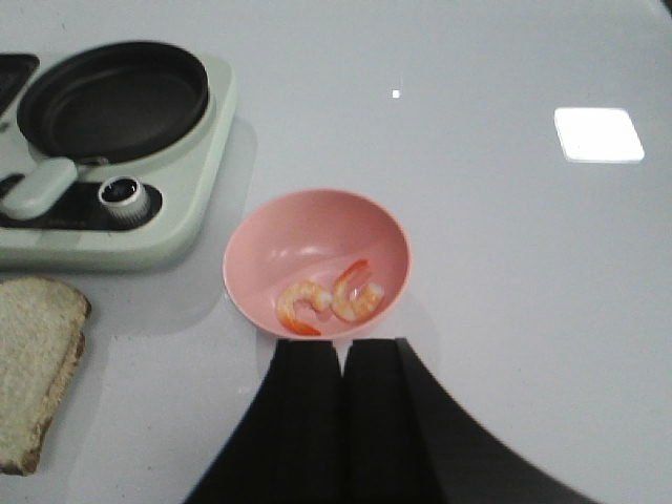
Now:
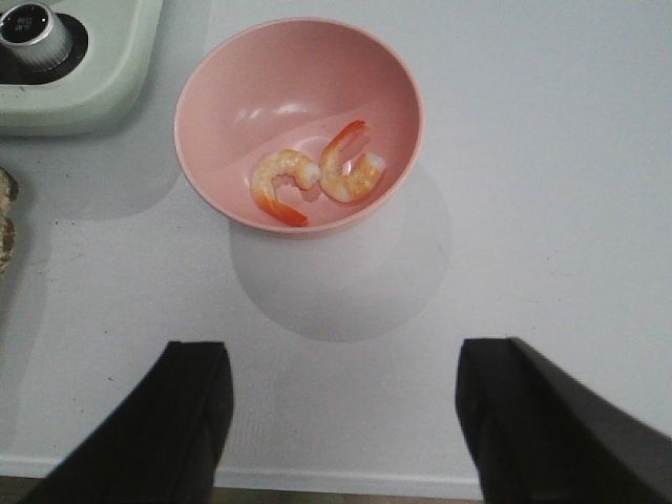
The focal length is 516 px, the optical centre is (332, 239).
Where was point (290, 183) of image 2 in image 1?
[307, 306]
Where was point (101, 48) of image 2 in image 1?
[171, 208]
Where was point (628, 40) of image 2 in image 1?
[570, 206]
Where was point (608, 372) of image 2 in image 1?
[574, 470]
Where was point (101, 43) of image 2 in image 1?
[171, 205]
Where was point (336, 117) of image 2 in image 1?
[345, 257]
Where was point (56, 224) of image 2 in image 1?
[116, 338]
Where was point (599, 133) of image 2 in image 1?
[552, 274]
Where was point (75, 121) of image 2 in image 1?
[146, 257]
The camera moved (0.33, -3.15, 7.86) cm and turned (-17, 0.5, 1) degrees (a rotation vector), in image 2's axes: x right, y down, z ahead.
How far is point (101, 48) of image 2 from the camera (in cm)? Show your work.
In image 1: (171, 208)
Lens distortion: small
Without the rotation = (171, 208) rotated by (17, -0.5, -1) degrees = (153, 50)
Parallax in x = 153 - 101 = 52 px
Pixels from centre = 153 - 332 = -179 px
Depth = (focal length * move right - pixels from centre * move ahead) / parallax = (516 * 0.33 - (-179) * 7.86) / 52 = (170.28 - (-1406.94)) / 52 = 1577.22 / 52 = 30.3 cm
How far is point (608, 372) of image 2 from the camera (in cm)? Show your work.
In image 1: (574, 470)
Lens distortion: small
Without the rotation = (574, 470) rotated by (17, -0.5, -1) degrees = (552, 299)
Parallax in y = 299 - 372 = -73 px
Pixels from centre = 299 - 239 = 60 px
Depth = (focal length * move down - pixels from centre * move ahead) / parallax = (516 * (-3.15) - 60 * 7.86) / (-73) = (-1625.4 - 471.6) / (-73) = -2097 / (-73) = 28.7 cm
